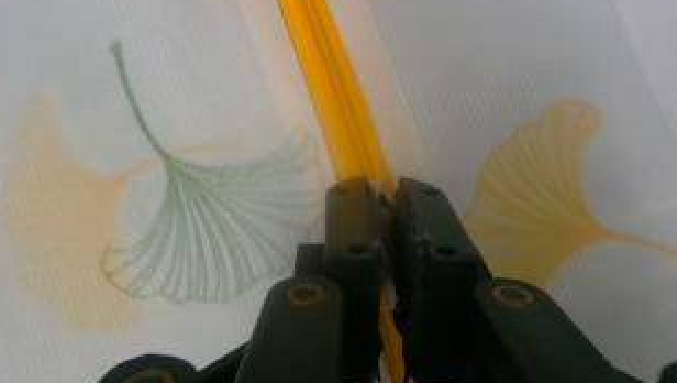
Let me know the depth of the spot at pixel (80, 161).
~116 millimeters.
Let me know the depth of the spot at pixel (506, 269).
~114 millimeters.
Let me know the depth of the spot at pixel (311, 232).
~116 millimeters.
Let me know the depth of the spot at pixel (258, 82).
~117 millimeters.
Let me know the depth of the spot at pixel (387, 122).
~117 millimeters.
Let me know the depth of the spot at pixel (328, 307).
~68 millimeters.
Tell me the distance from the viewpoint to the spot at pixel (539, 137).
~117 millimeters.
